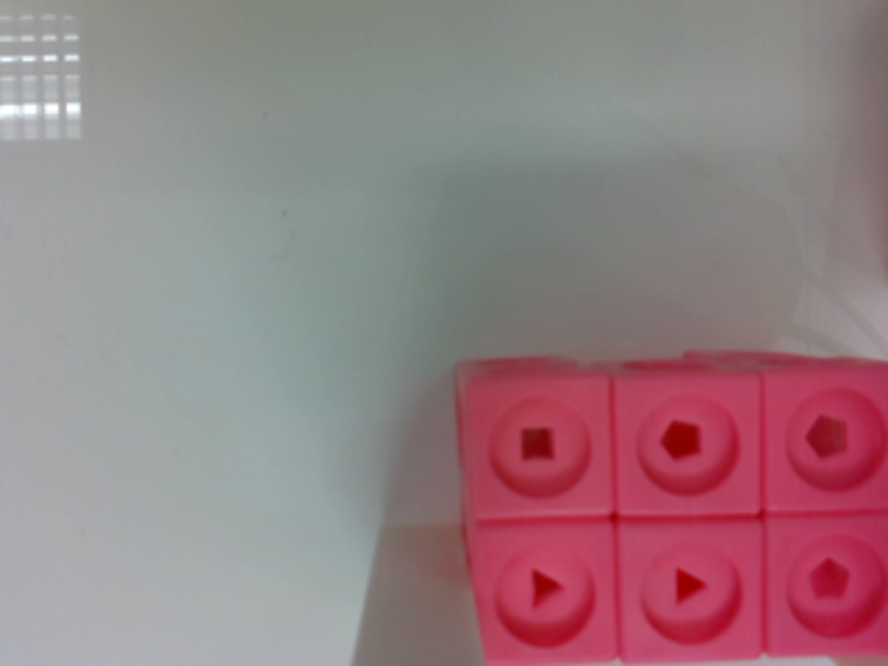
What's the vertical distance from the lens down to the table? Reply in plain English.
The lens's height over the table is 15.0 cm.
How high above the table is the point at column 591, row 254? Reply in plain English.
Relative to the table, the height of the point at column 591, row 254 is 0.0 cm.
